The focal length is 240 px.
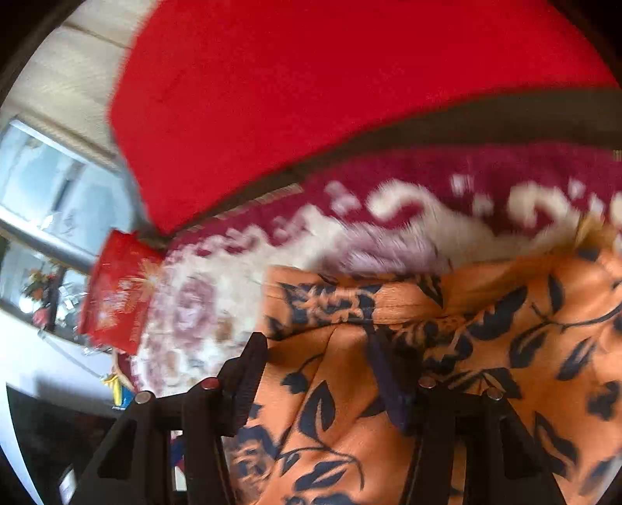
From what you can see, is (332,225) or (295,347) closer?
(295,347)

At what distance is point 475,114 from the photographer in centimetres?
15.9

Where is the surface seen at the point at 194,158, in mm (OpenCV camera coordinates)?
(-241, -224, 396)

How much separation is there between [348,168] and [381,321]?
0.639ft

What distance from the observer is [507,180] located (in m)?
0.137

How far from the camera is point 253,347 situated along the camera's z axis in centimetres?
10.5

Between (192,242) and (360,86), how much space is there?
17.83 inches

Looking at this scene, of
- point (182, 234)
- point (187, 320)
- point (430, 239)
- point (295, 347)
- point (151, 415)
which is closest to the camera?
point (151, 415)

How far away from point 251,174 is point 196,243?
0.208 metres

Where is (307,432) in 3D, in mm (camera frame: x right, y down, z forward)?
(-4, 80, 100)

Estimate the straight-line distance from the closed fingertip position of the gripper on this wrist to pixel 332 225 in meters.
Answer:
0.133

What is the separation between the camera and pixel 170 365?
0.347 metres

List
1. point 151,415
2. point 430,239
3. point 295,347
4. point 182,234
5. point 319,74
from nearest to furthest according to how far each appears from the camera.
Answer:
1. point 151,415
2. point 295,347
3. point 430,239
4. point 319,74
5. point 182,234

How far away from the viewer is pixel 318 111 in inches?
9.62

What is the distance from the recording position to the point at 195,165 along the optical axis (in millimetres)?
404

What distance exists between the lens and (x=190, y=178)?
435 millimetres

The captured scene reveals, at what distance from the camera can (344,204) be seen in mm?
234

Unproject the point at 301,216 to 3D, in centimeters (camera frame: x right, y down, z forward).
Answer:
(-1.6, -6.3, 27.4)

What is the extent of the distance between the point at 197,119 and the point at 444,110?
1.285ft

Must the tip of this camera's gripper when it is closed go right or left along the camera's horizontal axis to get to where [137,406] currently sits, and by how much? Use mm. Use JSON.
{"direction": "left", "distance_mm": 65}

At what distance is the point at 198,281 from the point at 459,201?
1.286 ft

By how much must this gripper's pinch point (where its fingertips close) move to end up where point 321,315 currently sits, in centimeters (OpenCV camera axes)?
(0.2, -1.1, 0.5)

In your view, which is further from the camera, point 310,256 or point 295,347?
point 310,256

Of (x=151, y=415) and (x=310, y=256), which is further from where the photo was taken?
(x=310, y=256)

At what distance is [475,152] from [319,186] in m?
0.181

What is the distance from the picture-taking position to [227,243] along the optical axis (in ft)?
1.221

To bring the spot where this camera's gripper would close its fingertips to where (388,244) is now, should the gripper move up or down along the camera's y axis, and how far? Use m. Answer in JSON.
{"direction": "up", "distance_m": 0.057}
